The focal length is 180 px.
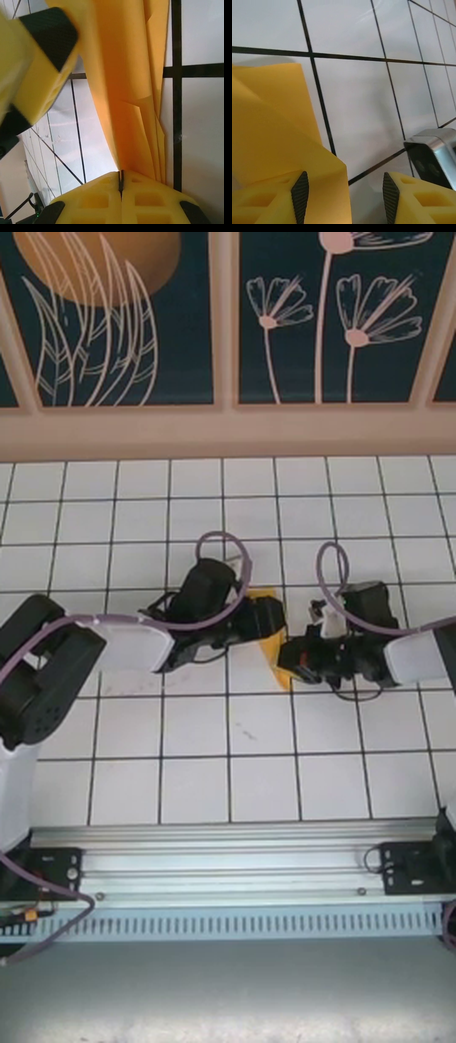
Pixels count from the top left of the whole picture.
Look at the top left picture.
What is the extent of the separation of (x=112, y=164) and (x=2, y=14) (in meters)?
0.10

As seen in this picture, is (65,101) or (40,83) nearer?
(40,83)

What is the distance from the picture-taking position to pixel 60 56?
0.09 metres

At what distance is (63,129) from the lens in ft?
0.63

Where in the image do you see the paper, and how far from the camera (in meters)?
(127, 93), 0.080 meters

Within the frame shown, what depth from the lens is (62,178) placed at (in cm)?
23.8

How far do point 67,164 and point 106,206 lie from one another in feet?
0.47

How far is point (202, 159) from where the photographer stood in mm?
61

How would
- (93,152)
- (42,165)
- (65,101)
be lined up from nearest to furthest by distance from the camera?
1. (93,152)
2. (65,101)
3. (42,165)

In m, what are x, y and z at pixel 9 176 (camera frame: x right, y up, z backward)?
(-0.389, -0.243, -0.699)

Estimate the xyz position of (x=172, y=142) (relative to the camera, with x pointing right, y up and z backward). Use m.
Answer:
(0.023, -0.012, -0.071)

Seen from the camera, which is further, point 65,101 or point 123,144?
point 65,101

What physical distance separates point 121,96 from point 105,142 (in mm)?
45

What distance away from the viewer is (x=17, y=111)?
103 mm

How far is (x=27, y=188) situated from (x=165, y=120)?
828 millimetres

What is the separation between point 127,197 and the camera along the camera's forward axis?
65mm

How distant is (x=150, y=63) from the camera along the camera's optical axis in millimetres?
69

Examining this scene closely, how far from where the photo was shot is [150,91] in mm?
71
